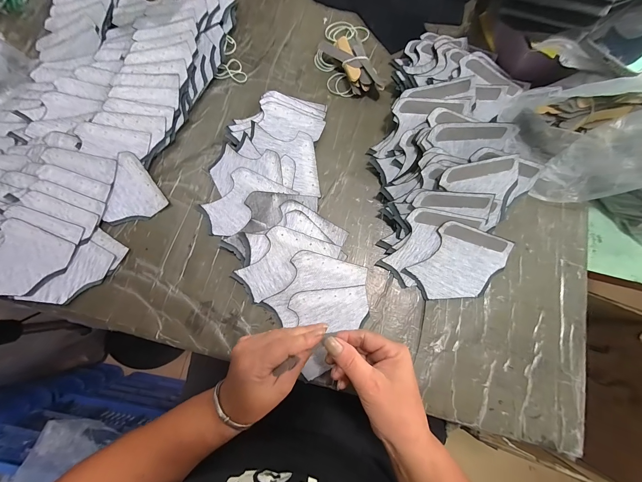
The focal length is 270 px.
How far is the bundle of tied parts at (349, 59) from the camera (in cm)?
44.8
